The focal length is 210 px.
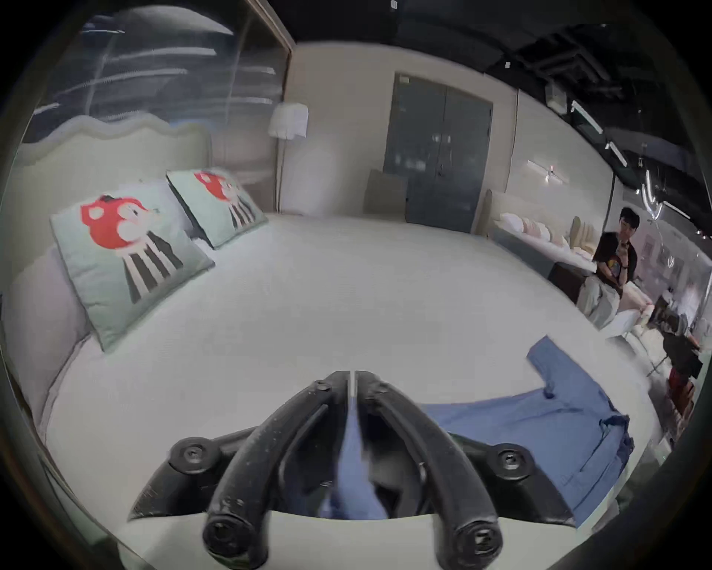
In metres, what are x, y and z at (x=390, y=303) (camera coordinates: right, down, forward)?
(0.080, 0.043, 0.486)

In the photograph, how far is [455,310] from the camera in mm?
482

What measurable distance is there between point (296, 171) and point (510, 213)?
2.92 m

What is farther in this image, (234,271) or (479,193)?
(479,193)

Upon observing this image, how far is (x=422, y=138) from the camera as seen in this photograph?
218.5 cm

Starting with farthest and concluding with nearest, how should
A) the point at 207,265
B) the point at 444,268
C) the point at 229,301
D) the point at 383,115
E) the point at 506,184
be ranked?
the point at 506,184 → the point at 383,115 → the point at 444,268 → the point at 207,265 → the point at 229,301

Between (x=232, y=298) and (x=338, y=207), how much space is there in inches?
95.10

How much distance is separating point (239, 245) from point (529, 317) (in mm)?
1005

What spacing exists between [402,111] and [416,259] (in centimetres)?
245.2

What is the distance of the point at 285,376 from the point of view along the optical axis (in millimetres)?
286

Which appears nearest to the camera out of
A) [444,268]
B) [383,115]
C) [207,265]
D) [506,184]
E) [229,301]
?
[229,301]

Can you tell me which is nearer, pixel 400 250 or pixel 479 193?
pixel 400 250

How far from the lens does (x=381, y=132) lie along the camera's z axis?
84.74 inches

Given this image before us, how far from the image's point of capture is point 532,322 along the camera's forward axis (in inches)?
18.22

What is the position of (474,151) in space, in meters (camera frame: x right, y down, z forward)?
(1.613, -1.811, 2.211)

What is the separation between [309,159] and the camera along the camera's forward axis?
7.509ft

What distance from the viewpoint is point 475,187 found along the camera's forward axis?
8.102 feet

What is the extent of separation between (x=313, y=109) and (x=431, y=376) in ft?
9.61

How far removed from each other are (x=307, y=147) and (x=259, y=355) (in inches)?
105.18

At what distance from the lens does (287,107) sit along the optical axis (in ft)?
4.56

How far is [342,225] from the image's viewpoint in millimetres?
1058

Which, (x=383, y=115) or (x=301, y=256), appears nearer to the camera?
(x=301, y=256)

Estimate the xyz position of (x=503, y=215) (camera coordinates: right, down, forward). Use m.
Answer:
(2.026, -0.962, 2.354)
